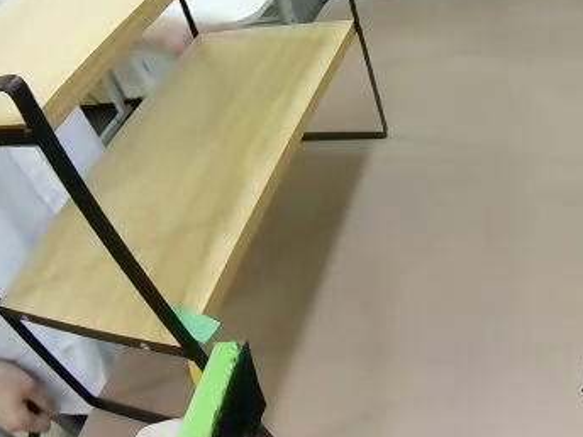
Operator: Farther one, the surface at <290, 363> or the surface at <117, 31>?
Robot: the surface at <290, 363>
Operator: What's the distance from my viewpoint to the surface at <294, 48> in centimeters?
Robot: about 61.3 cm
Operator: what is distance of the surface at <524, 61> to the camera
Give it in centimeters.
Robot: about 74.9 cm
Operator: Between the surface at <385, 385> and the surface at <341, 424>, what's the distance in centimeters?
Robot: about 4.9 cm
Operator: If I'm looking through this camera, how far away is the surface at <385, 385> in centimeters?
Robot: about 49.9 cm
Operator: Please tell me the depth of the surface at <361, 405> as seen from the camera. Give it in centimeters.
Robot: about 49.3 cm
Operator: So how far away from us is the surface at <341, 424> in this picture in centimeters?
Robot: about 48.8 cm
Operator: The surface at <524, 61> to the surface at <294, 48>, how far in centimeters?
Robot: about 33.4 cm
